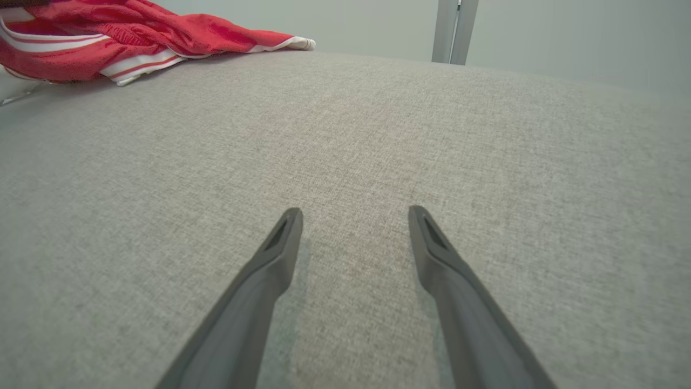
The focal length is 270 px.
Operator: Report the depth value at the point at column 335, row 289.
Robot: The camera is 0.099 m from the point at column 335, row 289.
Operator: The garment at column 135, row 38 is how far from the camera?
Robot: Roughly 0.285 m from the viewpoint.
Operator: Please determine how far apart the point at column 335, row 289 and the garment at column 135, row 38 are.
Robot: About 0.363 m apart.
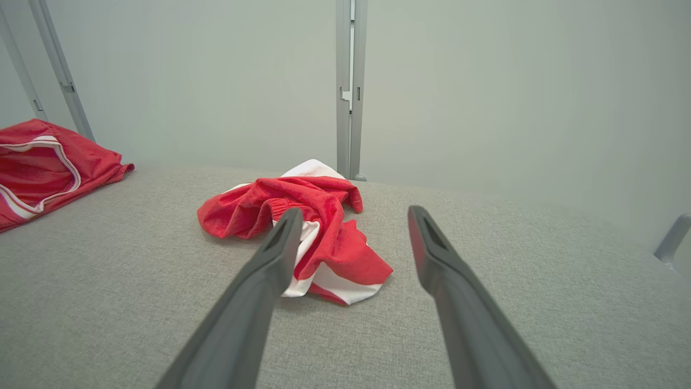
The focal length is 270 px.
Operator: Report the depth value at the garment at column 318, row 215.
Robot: The camera is 0.260 m from the garment at column 318, row 215.
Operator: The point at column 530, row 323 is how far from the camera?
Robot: Roughly 0.236 m from the viewpoint.
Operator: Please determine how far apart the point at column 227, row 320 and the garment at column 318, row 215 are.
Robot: About 0.198 m apart.
